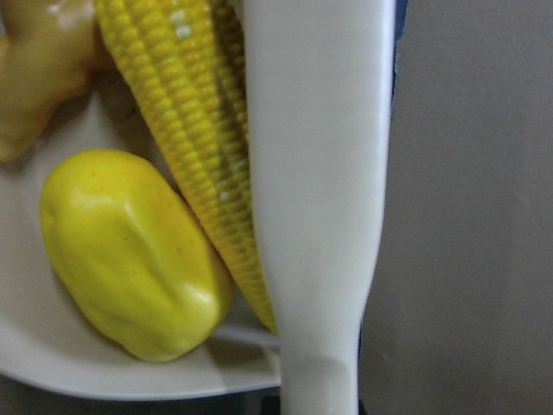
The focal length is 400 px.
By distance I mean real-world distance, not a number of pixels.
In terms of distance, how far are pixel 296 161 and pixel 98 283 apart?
0.317ft

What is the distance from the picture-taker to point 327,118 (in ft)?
0.349

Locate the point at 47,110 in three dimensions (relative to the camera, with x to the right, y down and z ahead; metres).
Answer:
(-0.099, -0.041, 0.171)

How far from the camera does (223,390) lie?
0.183 metres

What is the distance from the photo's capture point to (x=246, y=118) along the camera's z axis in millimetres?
148

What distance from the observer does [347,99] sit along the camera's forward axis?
0.344 feet

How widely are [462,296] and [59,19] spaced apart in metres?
0.228

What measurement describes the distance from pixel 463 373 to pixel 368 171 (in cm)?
17.3

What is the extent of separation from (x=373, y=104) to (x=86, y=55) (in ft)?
0.399

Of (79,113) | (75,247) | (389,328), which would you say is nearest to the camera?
(75,247)

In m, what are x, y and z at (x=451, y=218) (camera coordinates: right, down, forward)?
(0.090, 0.006, 0.207)

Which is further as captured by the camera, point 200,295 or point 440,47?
point 440,47

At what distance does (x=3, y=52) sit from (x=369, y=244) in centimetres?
15.7

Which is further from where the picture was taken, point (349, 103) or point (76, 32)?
point (76, 32)

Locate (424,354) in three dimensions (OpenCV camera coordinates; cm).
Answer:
(8.2, 8.2, 22.2)

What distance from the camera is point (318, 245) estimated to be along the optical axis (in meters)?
0.114

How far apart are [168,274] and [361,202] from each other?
0.085 metres

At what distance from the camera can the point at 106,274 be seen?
15.4cm

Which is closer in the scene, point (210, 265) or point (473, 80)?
point (210, 265)

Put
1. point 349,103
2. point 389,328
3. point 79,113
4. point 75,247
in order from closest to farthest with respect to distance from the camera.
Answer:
point 349,103 < point 75,247 < point 79,113 < point 389,328

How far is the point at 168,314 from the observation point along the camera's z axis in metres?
0.161

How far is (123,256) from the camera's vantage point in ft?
0.500

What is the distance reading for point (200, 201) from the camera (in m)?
0.156
